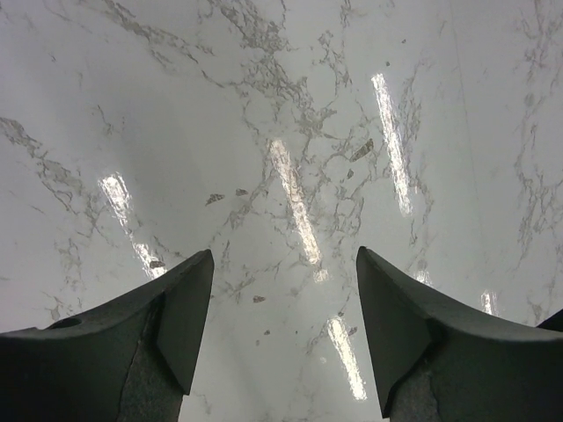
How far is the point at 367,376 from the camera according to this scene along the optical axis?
0.348 m

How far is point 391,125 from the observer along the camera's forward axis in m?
0.289

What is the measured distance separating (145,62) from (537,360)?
9.41 inches

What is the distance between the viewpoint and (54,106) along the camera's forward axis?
20.5 cm

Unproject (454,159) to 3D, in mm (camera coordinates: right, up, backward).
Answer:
(157, 50, -321)

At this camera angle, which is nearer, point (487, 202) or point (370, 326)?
point (370, 326)

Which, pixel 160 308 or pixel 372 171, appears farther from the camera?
pixel 372 171

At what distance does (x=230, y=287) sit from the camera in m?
0.272

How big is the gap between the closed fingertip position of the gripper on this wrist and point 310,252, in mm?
143

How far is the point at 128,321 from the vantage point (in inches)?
2.90

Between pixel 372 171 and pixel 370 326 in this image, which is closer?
pixel 370 326

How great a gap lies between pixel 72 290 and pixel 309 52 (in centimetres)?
23.6

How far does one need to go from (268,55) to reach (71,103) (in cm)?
13.0

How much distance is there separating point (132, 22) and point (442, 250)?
323mm

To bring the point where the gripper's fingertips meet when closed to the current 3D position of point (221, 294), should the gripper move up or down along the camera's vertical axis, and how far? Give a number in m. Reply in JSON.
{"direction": "down", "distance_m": 0.046}

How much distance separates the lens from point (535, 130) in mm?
350

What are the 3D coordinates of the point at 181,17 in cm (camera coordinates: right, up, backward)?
(-6.7, 12.4, -21.7)

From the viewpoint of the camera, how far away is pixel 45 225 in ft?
0.712

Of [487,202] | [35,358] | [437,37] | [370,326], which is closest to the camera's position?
[35,358]

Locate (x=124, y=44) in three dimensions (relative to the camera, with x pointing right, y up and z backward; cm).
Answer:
(-10.0, 10.3, -21.0)

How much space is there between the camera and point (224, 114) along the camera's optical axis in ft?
0.788

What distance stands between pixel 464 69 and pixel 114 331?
0.337m

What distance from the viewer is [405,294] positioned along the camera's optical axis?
95 mm

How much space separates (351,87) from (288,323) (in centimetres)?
20.2

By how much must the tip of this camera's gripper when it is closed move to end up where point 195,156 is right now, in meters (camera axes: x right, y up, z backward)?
(-0.062, 0.058, -0.091)

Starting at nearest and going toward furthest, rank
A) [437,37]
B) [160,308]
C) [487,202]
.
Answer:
[160,308]
[437,37]
[487,202]

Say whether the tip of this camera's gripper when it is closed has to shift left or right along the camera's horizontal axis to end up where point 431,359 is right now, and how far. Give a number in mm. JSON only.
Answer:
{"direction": "right", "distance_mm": 33}
